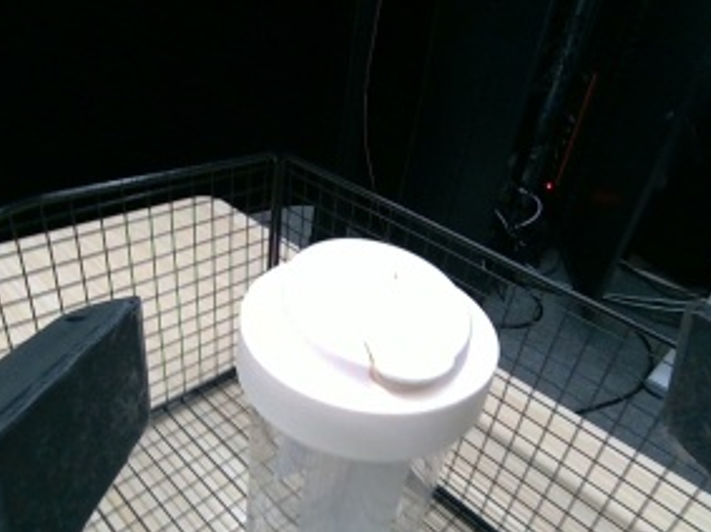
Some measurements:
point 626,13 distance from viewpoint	1532 millimetres.
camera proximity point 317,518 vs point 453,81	Point 317,518.
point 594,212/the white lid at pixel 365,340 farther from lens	Point 594,212.
